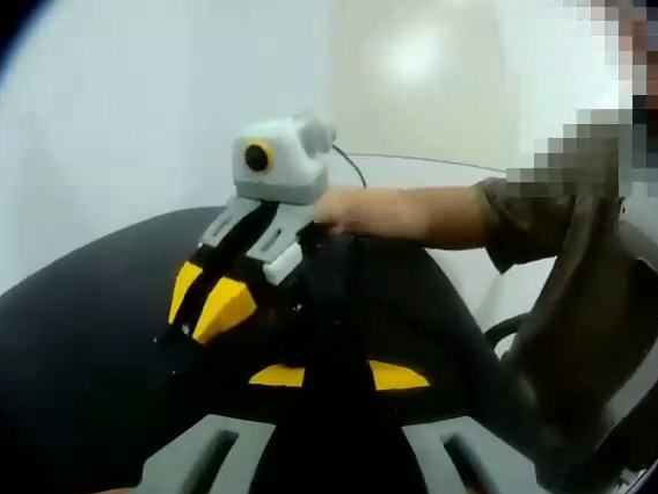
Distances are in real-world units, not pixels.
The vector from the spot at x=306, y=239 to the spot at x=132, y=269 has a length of 23.6 centimeters.
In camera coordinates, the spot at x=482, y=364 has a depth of 11.0 centimeters.
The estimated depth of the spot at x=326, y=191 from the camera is 23.0 centimeters.
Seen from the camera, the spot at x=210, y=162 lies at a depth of 67.9 centimeters.
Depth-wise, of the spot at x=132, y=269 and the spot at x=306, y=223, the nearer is the spot at x=306, y=223.
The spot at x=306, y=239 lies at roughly 19.4 centimeters from the camera.
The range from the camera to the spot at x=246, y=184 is 19.6 centimeters.
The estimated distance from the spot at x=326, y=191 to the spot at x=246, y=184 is 7.6 centimeters.
